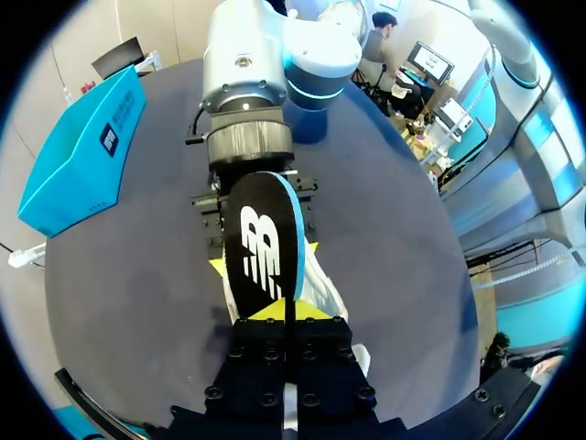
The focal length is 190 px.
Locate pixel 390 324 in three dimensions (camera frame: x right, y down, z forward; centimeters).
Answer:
(14.7, 14.8, 23.2)

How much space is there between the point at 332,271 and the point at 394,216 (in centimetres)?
15.2

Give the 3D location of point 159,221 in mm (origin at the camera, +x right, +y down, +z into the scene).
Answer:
(-200, -5, 246)

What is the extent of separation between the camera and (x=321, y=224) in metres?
0.279

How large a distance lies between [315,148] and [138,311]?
0.399 meters

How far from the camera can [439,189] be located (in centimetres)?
86.7

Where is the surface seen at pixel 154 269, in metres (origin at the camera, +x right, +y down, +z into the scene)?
(-0.194, 0.063, 0.219)

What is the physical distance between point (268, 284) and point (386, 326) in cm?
22.4

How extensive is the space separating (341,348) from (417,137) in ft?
6.289

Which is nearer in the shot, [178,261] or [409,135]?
[178,261]

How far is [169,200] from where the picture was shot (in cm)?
26.1

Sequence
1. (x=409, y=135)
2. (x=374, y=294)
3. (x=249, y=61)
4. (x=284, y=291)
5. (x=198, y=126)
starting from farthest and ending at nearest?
(x=409, y=135) → (x=198, y=126) → (x=374, y=294) → (x=249, y=61) → (x=284, y=291)

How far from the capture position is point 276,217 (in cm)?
10.9

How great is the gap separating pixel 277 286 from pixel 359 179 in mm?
273

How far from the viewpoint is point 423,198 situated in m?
0.332

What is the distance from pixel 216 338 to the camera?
0.657ft

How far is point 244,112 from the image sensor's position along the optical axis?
0.156 m

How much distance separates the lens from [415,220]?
0.307m

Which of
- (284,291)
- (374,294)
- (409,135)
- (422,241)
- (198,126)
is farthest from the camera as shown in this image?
(409,135)

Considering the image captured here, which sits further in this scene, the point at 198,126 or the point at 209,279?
the point at 198,126

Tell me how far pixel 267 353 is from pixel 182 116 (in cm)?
46.2

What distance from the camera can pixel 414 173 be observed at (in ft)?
1.162

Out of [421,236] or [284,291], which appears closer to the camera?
[284,291]
